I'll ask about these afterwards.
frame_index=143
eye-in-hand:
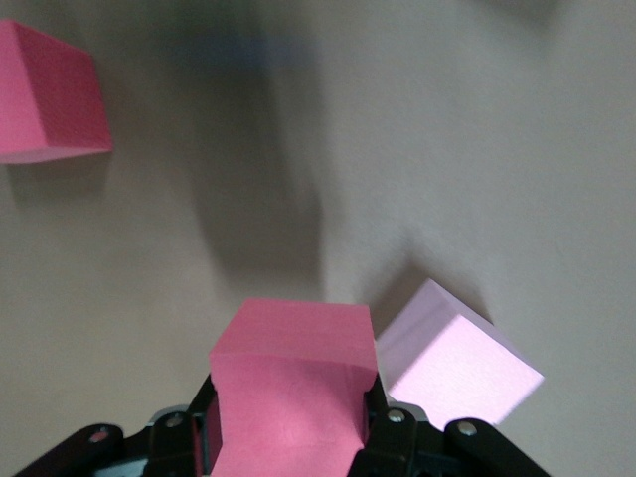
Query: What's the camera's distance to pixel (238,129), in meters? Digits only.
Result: 0.243
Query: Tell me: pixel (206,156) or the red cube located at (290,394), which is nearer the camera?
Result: red cube located at (290,394)
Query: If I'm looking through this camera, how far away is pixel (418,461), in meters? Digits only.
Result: 0.103
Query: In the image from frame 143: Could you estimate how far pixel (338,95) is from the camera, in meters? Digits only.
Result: 0.236
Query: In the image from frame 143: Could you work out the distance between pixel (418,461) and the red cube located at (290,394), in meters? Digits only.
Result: 0.047
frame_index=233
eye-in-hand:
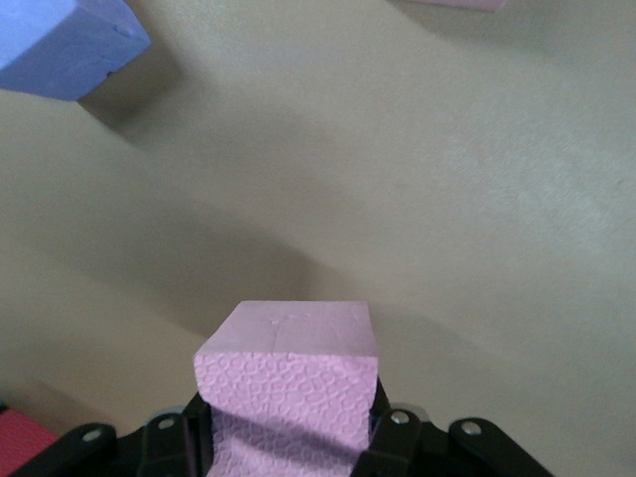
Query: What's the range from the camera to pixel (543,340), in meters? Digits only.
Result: 0.223
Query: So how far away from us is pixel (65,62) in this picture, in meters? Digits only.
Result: 0.178
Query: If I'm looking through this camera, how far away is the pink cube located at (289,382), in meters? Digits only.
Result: 0.120
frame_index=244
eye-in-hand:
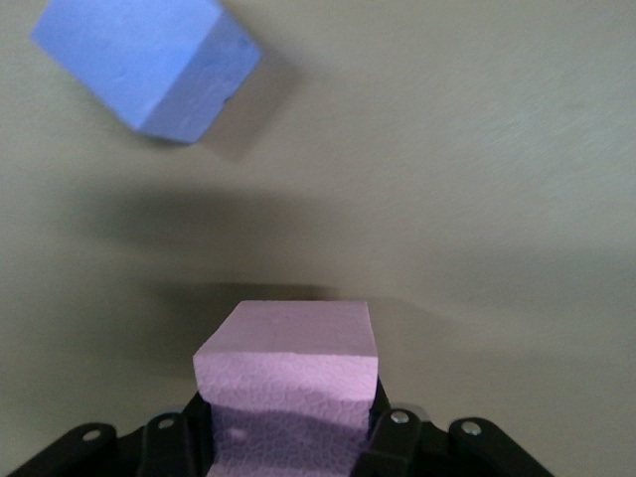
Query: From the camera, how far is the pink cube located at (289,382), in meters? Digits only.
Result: 0.119
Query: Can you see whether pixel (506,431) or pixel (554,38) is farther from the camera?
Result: pixel (506,431)
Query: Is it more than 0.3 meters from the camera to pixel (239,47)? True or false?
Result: false
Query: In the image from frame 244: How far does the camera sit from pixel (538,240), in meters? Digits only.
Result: 0.201
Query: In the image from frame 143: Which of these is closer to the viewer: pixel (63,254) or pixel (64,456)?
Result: pixel (64,456)
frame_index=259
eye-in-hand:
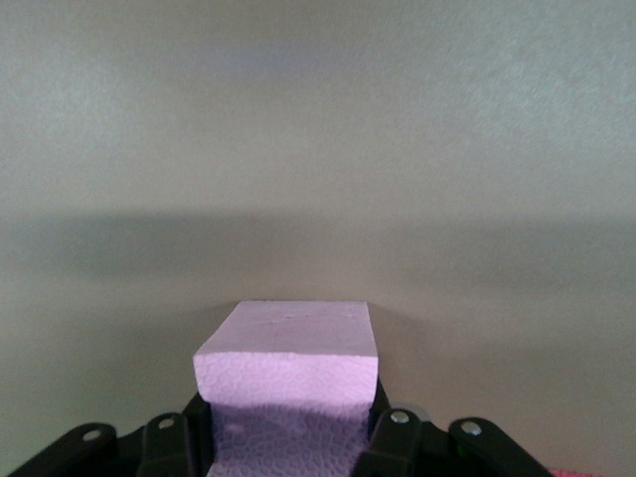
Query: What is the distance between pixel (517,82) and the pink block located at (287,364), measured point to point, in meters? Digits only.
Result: 0.141
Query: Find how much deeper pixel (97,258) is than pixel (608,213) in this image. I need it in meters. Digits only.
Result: 0.029
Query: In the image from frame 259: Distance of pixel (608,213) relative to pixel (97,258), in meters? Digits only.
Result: 0.236
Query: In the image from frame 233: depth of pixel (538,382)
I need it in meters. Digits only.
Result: 0.229
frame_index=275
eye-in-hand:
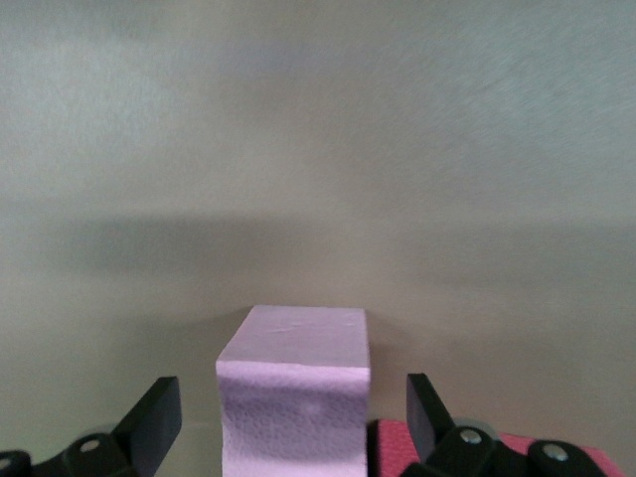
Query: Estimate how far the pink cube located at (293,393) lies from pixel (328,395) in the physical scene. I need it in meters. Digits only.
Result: 0.013
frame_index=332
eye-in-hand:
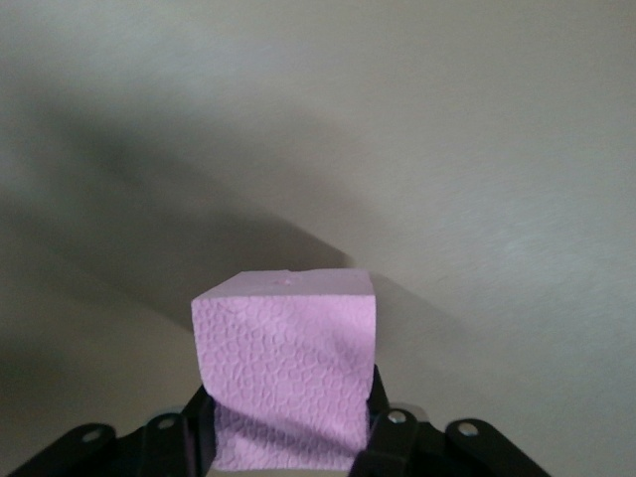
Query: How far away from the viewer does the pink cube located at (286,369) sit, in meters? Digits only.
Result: 0.126
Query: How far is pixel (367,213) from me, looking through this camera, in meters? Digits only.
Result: 0.194
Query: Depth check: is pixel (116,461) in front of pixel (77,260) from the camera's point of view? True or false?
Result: true
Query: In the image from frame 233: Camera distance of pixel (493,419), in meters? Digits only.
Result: 0.238
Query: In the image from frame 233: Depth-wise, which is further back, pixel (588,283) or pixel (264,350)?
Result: pixel (588,283)
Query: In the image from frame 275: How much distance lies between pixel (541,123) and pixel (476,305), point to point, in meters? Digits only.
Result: 0.093
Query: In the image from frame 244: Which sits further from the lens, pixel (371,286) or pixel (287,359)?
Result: pixel (371,286)
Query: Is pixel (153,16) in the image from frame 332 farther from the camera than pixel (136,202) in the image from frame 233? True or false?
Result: false
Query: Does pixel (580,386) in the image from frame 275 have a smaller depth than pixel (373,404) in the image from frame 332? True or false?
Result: false
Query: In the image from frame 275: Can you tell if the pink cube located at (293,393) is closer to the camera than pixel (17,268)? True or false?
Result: true
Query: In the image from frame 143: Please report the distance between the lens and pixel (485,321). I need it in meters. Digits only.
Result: 0.255
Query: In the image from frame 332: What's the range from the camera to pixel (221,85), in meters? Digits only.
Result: 0.192
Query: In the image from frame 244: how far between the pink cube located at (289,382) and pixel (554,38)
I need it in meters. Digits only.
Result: 0.198
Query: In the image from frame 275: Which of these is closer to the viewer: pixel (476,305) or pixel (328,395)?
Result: pixel (328,395)
